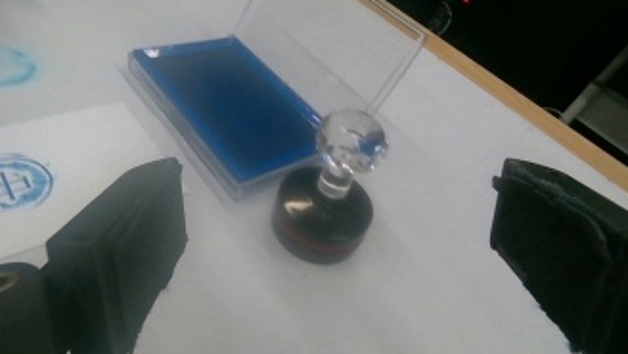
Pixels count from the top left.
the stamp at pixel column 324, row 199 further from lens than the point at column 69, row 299 Yep
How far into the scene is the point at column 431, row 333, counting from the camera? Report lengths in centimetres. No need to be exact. Approx. 21 cm
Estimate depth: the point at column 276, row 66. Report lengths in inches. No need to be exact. Approx. 13 in
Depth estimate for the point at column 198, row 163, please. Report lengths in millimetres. Approx. 246 mm
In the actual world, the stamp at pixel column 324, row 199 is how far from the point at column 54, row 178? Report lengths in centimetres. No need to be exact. Approx. 14 cm
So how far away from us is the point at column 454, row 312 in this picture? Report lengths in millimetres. Approx. 227 mm
